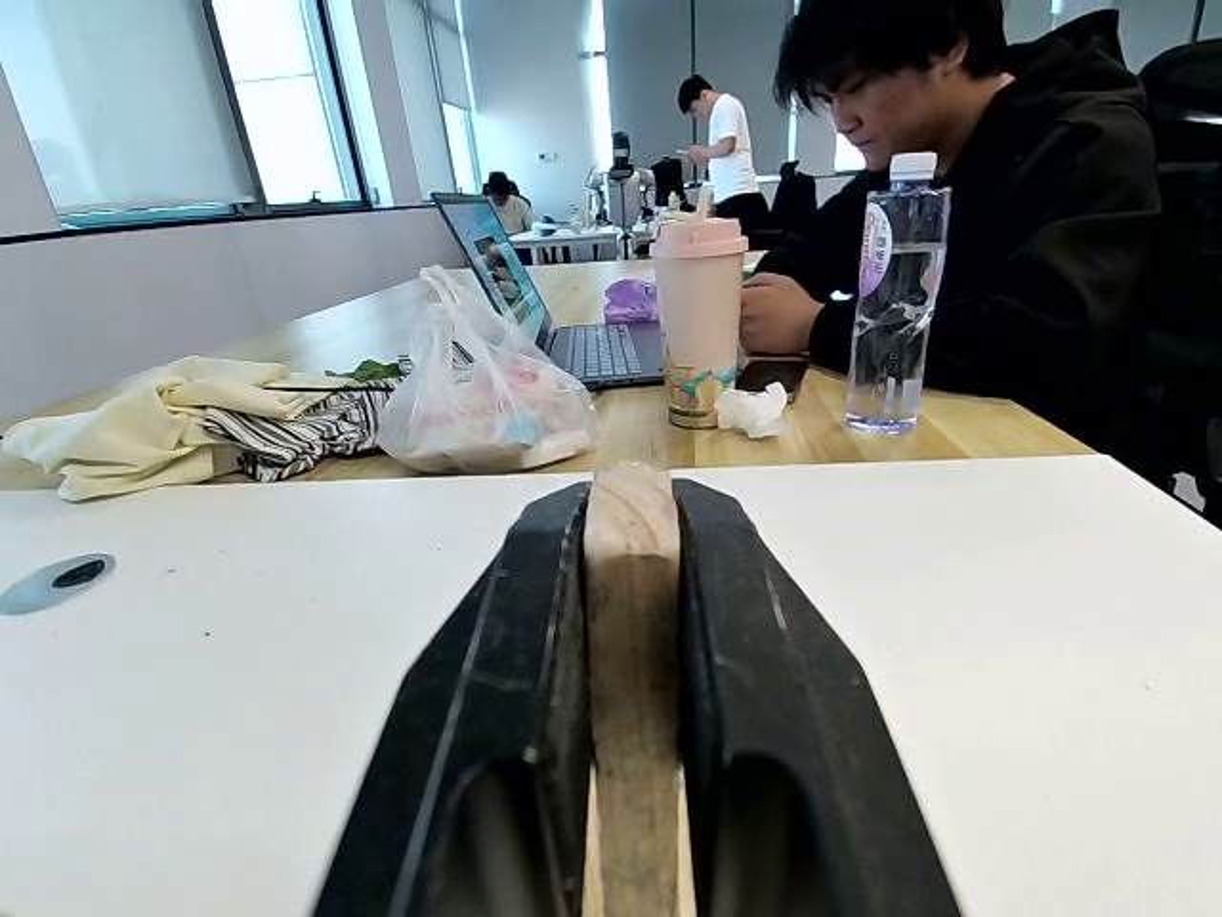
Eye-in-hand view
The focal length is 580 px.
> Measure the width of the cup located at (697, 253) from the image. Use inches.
~2.7 in.
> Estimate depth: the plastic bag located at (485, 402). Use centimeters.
~49.6 cm.
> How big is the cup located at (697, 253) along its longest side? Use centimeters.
~18.7 cm.
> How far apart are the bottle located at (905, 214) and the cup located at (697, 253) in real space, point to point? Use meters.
~0.162 m.
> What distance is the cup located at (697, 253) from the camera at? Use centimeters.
~49.8 cm.
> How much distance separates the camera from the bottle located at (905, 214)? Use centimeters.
~45.0 cm.
